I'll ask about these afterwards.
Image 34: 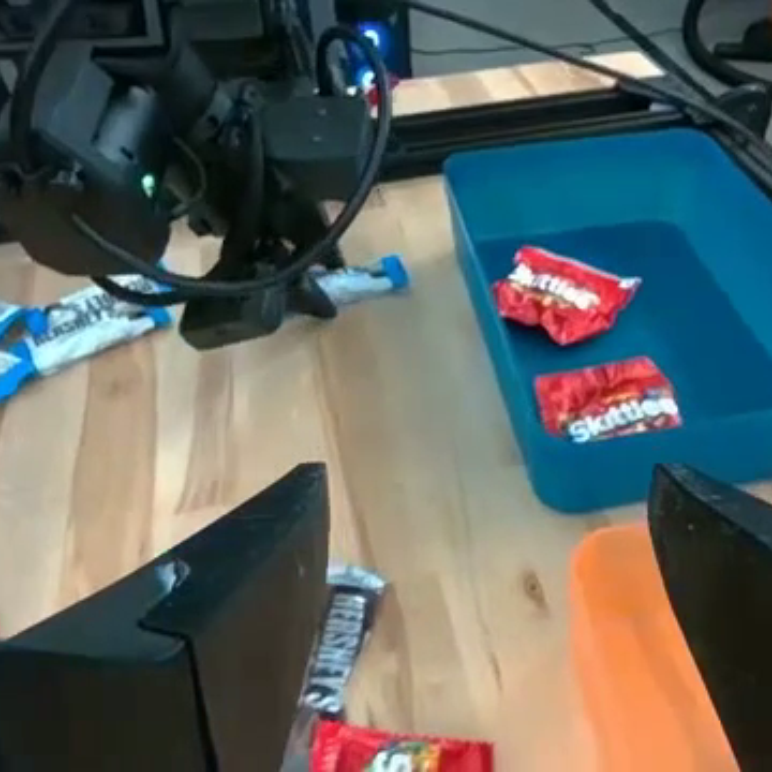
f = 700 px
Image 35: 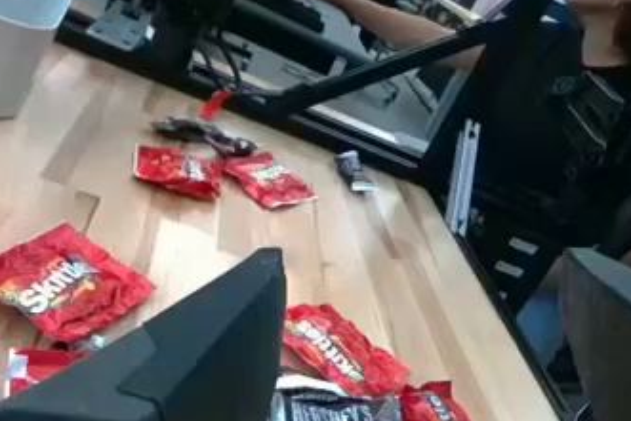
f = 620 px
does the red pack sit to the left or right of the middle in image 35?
Left.

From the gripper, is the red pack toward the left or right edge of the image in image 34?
Right.

